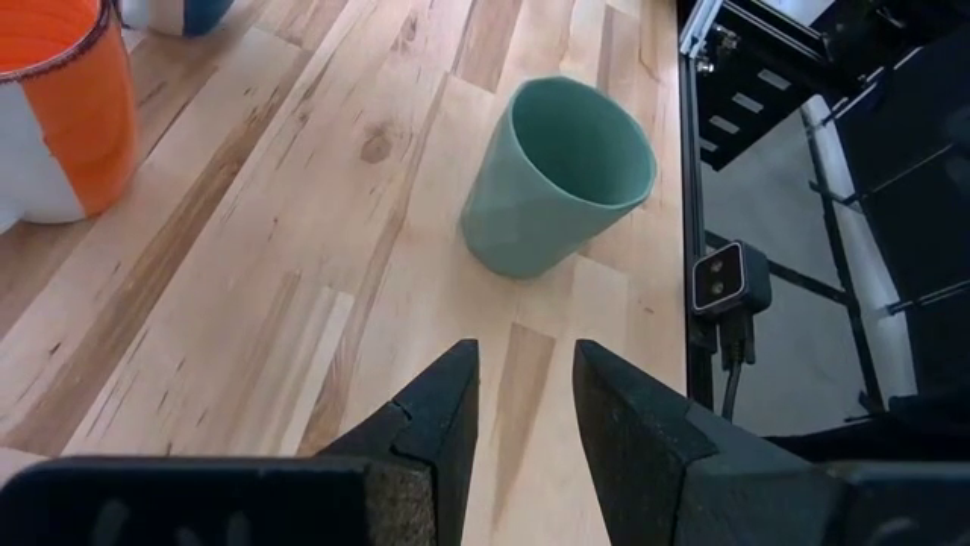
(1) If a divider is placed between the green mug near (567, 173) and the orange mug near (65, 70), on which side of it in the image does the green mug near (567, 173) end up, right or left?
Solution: right
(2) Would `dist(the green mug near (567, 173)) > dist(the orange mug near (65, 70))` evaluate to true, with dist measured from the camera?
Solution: yes
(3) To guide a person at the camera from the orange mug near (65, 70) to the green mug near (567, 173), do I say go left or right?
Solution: right
